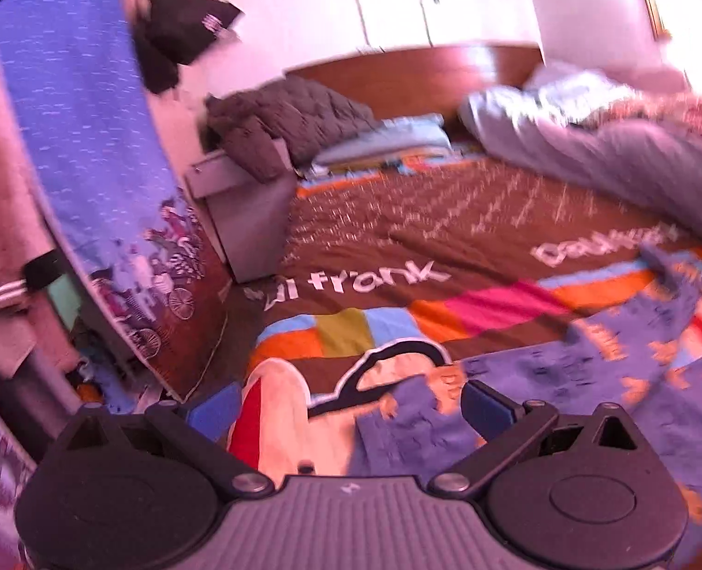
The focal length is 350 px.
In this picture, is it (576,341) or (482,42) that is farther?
(482,42)

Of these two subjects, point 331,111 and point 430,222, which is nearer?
point 430,222

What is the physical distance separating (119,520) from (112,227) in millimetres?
828

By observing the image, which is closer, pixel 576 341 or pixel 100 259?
pixel 576 341

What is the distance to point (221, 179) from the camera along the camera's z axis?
1.250m

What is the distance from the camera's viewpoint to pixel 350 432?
0.929 feet

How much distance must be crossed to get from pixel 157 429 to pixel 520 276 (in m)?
0.511

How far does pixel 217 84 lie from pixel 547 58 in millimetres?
1927

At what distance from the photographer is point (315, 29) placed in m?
1.463

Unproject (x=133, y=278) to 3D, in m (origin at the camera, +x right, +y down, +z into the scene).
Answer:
(-0.513, -0.021, 0.697)

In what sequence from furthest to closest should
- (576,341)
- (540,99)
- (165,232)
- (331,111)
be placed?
(331,111)
(540,99)
(165,232)
(576,341)

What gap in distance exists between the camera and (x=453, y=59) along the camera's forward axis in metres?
1.501

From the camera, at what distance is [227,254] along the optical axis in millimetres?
1489

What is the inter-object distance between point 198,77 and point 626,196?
1913 mm

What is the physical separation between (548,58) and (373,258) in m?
1.960

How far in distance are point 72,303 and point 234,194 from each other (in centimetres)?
78.3

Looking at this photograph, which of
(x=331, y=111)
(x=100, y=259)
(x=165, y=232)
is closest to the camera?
(x=100, y=259)

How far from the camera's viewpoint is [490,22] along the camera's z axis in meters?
1.436

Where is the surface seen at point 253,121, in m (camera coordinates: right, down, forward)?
(-0.384, -0.649, 1.212)

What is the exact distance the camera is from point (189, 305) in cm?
89.9

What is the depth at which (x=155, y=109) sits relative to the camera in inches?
39.80

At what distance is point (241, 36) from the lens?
1442 millimetres

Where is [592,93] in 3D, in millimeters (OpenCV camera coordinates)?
(999, -813, 1002)
